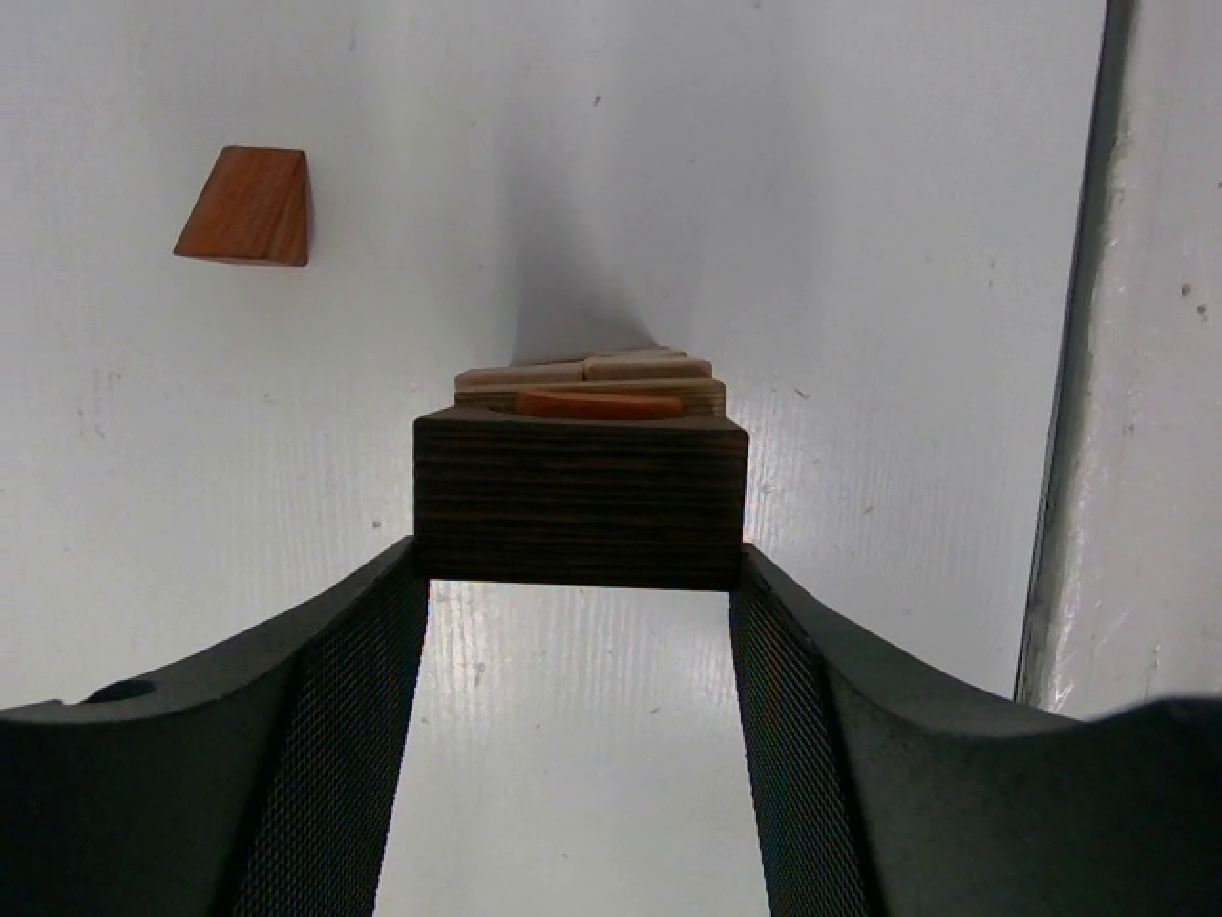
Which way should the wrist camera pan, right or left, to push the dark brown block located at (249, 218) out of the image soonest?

Right

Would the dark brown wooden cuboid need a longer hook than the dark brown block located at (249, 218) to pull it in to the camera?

No

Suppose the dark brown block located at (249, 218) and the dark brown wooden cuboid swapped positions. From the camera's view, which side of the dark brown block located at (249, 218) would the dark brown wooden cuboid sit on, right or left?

Left

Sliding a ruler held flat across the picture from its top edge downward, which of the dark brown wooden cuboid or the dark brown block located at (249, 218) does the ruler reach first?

The dark brown block

